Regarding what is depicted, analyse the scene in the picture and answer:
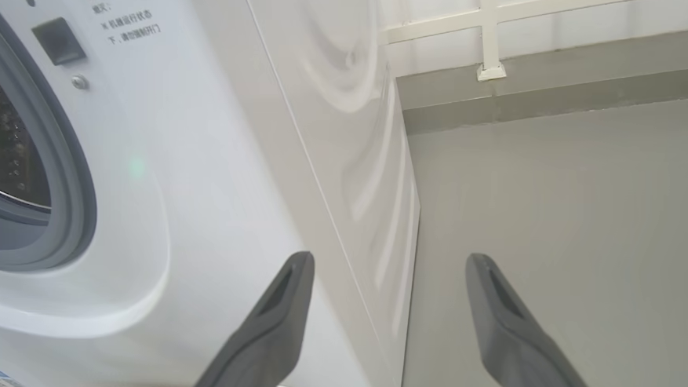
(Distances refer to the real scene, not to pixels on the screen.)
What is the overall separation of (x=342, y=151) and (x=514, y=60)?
0.896 m

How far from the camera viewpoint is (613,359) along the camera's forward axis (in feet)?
1.347

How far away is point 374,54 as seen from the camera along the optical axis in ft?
1.534

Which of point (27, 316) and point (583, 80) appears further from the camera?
point (583, 80)

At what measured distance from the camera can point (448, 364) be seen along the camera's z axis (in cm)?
46.7

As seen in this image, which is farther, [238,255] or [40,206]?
[40,206]

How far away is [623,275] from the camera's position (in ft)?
1.608

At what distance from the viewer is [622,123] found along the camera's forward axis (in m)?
0.771

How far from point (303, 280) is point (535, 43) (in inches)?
43.56

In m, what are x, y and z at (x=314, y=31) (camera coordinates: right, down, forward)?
(-0.021, -0.116, 0.281)

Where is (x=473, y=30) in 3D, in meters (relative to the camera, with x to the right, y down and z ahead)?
(0.313, -0.396, 0.924)

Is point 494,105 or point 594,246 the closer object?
point 594,246

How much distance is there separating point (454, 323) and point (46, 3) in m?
0.507

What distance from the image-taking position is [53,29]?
205mm

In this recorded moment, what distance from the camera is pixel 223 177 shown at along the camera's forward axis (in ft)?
0.720

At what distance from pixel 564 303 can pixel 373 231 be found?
0.301 m

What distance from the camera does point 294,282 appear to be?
0.294 ft
